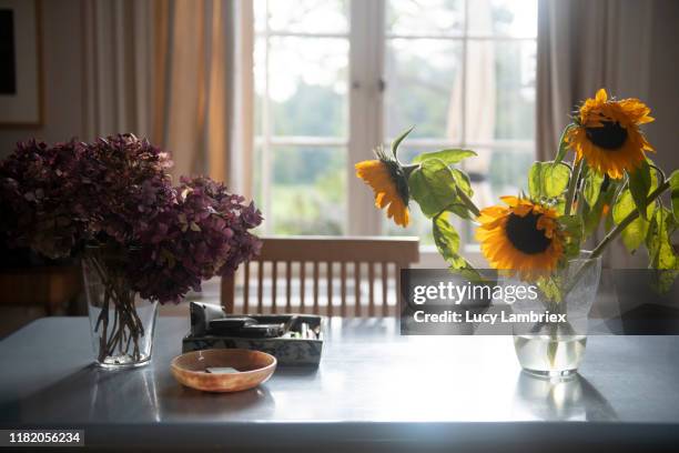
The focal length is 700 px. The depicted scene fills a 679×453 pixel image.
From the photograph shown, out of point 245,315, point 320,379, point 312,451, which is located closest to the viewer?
point 312,451

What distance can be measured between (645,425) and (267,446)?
1.73 ft

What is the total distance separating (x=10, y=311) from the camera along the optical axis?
295 centimetres

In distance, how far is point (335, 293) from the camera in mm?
2754

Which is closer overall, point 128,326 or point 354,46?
point 128,326

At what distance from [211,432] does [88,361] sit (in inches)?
16.5

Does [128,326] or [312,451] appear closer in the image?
[312,451]

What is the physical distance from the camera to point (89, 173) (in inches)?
42.9

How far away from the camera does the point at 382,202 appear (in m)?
1.06

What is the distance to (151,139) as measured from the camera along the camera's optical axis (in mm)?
2832

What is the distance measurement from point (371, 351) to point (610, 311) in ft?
5.58

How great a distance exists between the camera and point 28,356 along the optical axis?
1293 millimetres

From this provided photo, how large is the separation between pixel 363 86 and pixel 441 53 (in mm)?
369

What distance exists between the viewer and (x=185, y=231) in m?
1.10

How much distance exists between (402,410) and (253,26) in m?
2.24

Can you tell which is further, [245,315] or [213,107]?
[213,107]

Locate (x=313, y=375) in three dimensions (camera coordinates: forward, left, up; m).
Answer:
(1.19, 0.04, -0.26)

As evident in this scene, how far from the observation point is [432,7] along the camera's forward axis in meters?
3.00

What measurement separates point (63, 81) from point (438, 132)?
1.61 meters

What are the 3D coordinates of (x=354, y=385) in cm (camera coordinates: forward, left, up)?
(114, -2, -26)

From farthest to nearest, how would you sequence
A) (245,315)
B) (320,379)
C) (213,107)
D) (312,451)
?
(213,107)
(245,315)
(320,379)
(312,451)

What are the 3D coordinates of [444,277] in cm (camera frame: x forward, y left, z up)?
(248, -37, -18)

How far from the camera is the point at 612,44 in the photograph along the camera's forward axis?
2.79 meters
